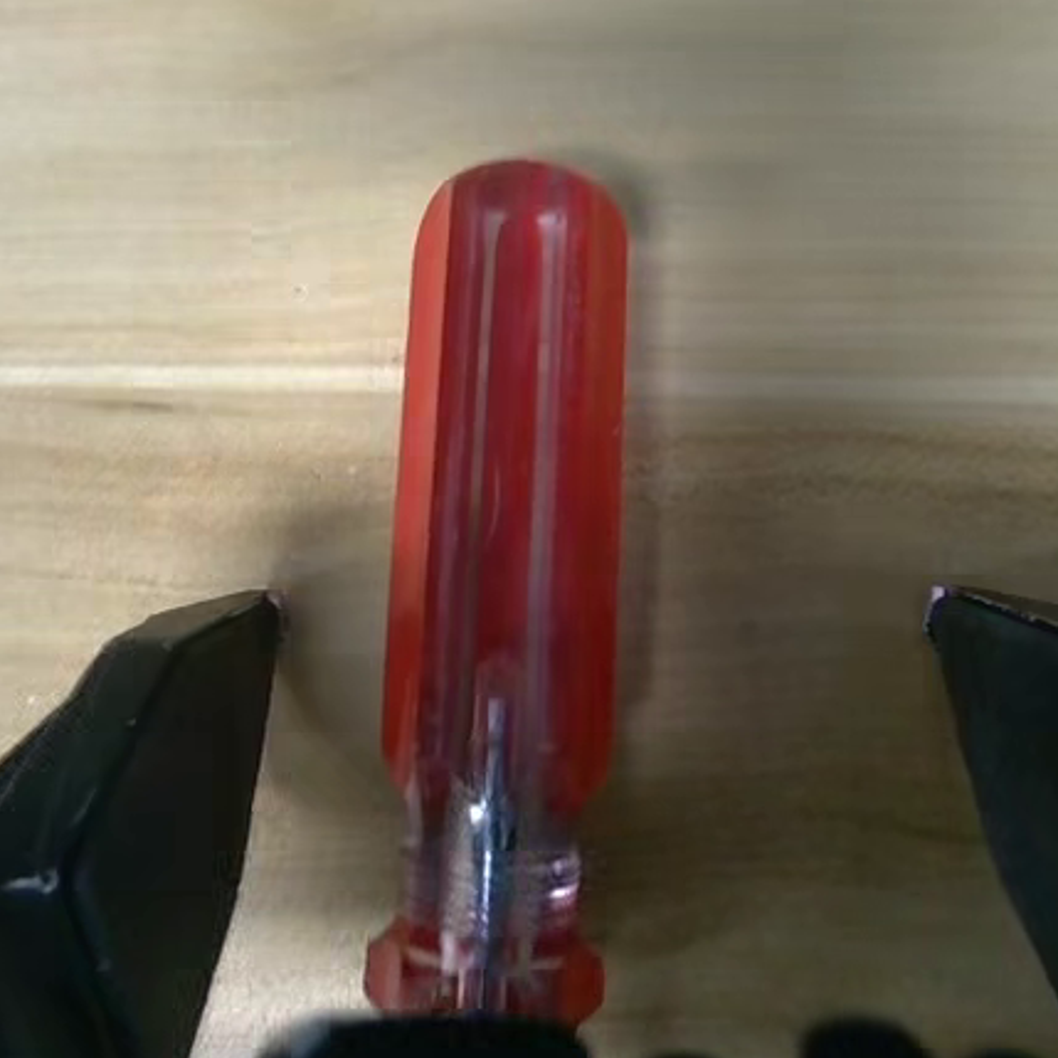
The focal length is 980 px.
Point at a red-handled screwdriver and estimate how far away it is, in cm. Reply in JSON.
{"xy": [501, 585], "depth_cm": 9.1}
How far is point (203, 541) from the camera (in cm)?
11.2
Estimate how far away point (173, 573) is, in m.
0.111
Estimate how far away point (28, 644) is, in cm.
11.1
